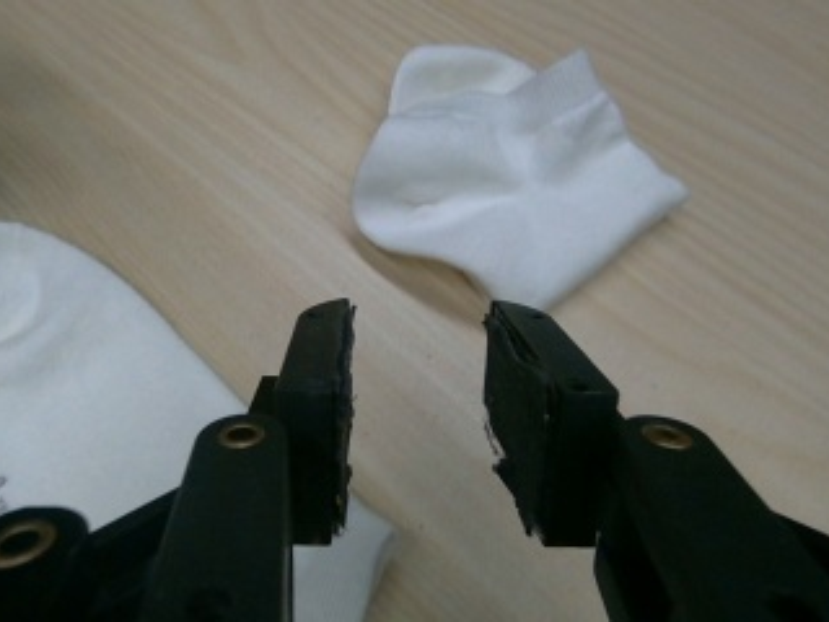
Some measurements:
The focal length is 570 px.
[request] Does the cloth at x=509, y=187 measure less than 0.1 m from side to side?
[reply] yep
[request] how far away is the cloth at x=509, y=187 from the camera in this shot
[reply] Estimated at 7 in.
